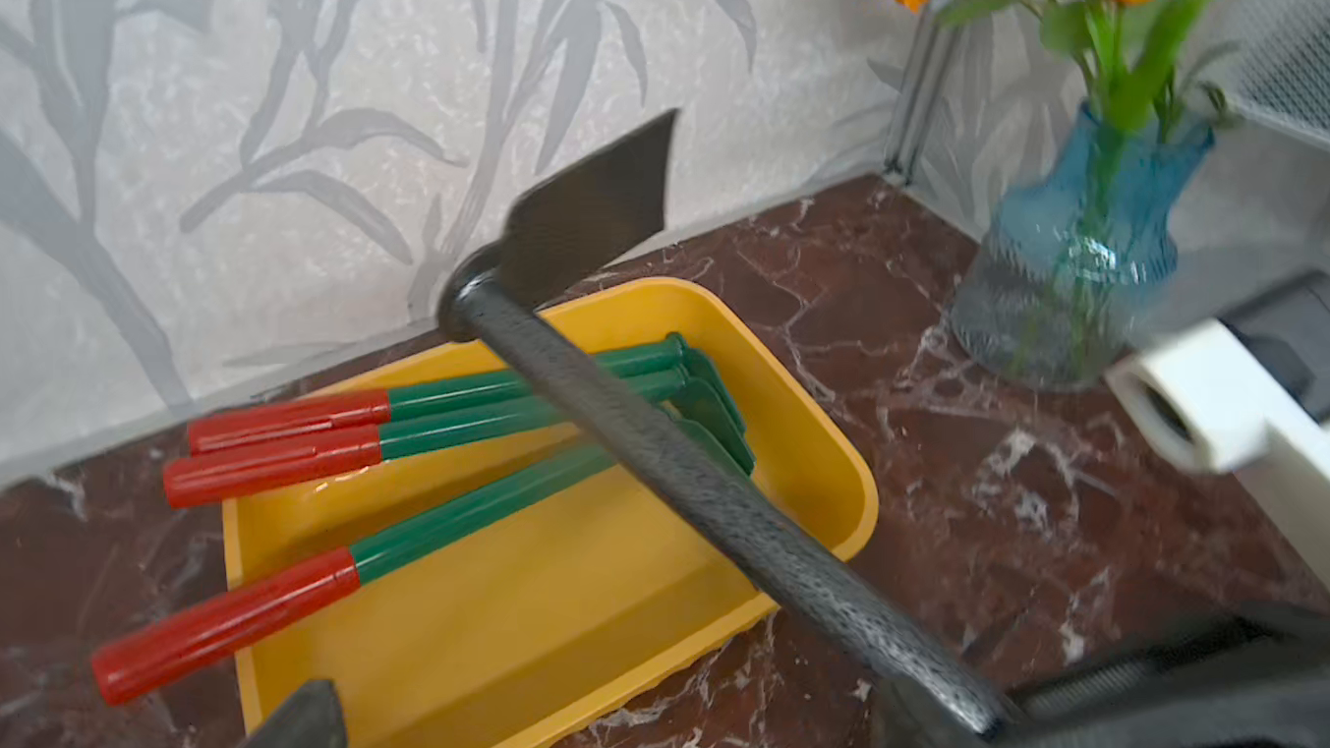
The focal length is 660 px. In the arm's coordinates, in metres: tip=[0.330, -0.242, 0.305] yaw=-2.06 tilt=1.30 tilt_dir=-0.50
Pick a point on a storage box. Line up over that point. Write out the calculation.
Storage box: at (588, 618)
Where the gripper would land: below the image
Gap right in the image ~ -0.002 m
Gap up in the image ~ 0.155 m
Image right, in the arm's axes = (cos(yaw), sin(yaw)) = (cos(-2.06), sin(-2.06)) = (-0.470, -0.883)
Image up, in the arm's axes = (-sin(yaw), cos(yaw)) = (0.883, -0.470)
Move = gap right * image right + gap up * image up = -0.002 * (-0.470, -0.883) + 0.155 * (0.883, -0.470) = (0.138, -0.071) m
Goal = tip + move = (0.330, -0.242) + (0.138, -0.071) = (0.468, -0.313) m
Distance to move = sqrt(0.138**2 + (-0.071)**2) = 0.155 m
Lined up before the move (within 0.02 m)? 0.155 >= 0.02, so no
